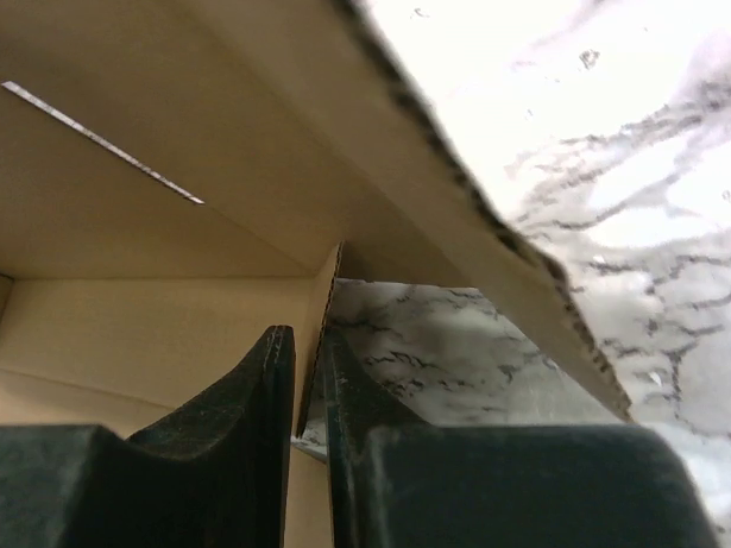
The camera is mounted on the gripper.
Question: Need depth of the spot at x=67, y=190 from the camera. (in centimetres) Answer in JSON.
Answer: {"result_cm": 15.9}

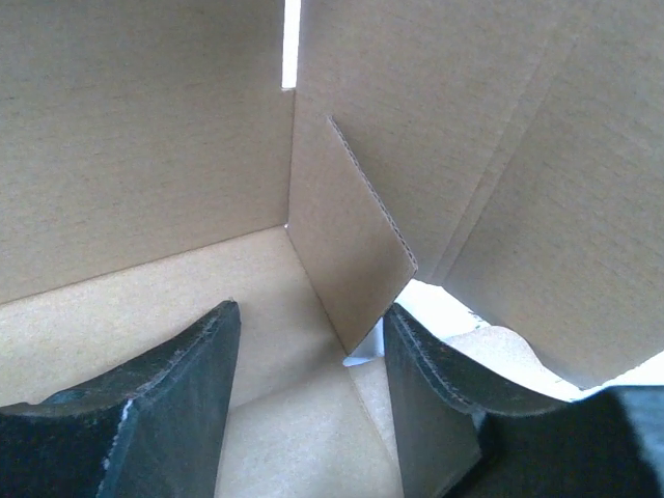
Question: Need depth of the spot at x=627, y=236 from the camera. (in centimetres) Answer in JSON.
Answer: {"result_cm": 10.2}

